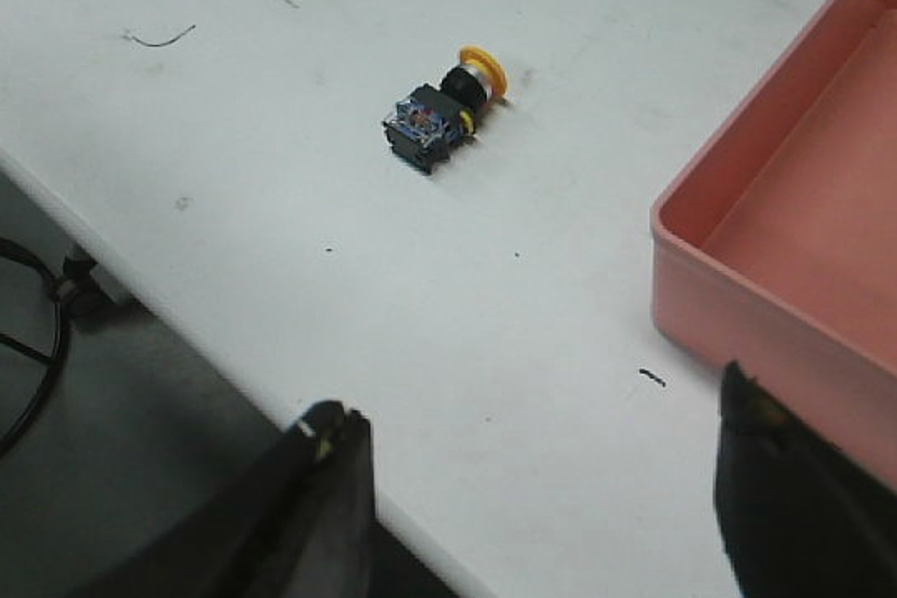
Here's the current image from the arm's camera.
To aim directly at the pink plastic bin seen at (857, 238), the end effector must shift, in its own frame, down.
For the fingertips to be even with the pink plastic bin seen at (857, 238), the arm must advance 33 centimeters.
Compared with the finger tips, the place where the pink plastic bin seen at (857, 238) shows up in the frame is higher.
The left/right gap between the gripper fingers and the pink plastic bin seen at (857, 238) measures 18 centimeters right.
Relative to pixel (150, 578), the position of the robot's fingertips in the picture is higher.
